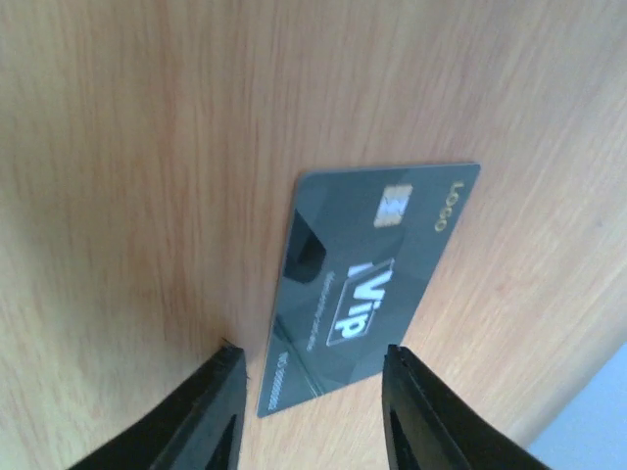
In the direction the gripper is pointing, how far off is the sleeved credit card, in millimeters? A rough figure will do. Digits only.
14
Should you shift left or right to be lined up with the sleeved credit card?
right
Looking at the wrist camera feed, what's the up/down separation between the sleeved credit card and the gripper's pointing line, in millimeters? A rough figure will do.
up by 32
